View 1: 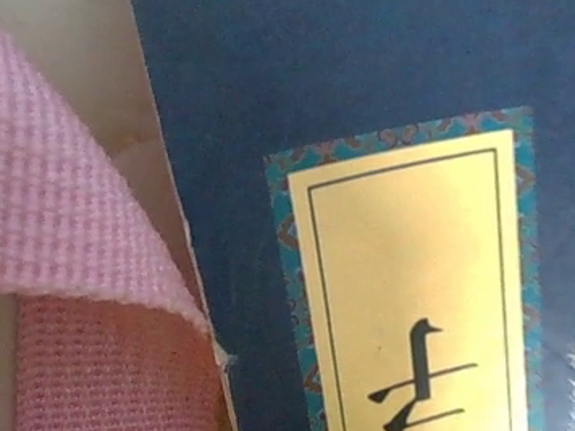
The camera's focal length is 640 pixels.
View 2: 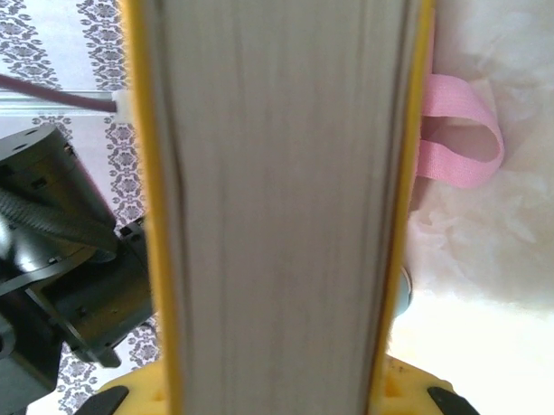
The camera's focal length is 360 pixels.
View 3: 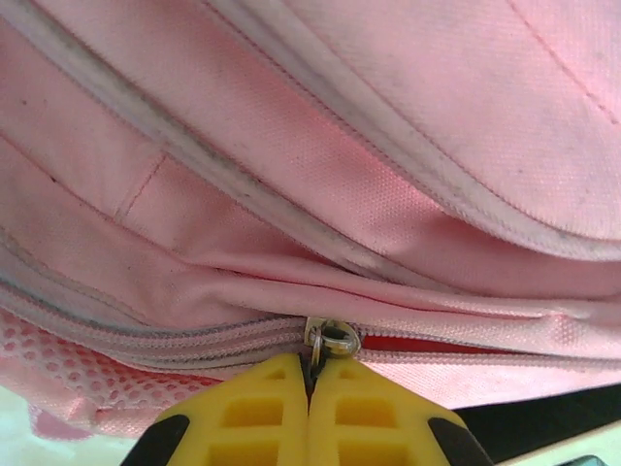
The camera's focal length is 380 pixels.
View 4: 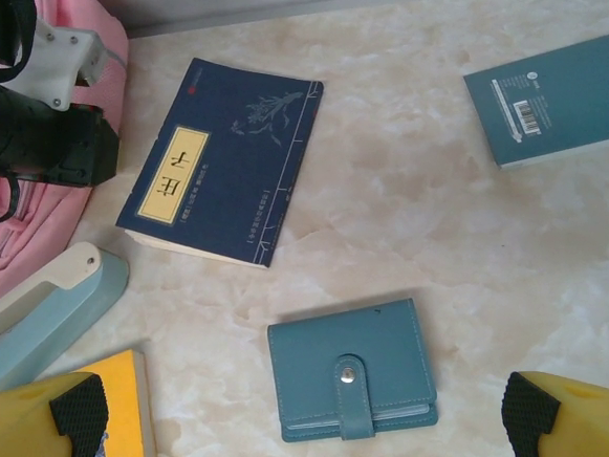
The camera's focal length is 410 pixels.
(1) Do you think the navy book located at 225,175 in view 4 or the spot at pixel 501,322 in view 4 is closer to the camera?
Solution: the spot at pixel 501,322 in view 4
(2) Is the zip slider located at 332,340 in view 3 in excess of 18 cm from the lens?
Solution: no
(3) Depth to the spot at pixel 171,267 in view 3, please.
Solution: 8.8 cm
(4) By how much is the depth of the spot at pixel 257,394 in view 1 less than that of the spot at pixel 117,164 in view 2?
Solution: 69.6 cm
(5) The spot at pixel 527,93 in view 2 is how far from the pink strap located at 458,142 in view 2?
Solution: 4.7 cm
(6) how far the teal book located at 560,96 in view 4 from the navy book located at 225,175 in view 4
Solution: 27.4 cm
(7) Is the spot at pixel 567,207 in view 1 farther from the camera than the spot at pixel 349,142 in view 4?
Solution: no
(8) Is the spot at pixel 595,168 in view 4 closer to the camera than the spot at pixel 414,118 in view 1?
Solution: no
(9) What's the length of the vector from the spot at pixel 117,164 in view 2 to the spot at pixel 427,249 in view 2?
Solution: 70.7 cm
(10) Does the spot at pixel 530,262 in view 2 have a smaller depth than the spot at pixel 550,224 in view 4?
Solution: yes
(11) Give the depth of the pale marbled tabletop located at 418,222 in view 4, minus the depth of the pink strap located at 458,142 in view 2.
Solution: 9.8 cm
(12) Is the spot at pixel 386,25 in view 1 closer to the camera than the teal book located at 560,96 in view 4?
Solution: yes
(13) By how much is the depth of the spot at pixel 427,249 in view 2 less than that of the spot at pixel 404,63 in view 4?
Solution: 13.2 cm
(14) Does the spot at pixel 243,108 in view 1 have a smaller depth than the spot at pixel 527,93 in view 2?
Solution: yes
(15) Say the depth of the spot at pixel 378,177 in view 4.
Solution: 34.4 cm
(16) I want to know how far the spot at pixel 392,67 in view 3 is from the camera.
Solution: 6.0 cm
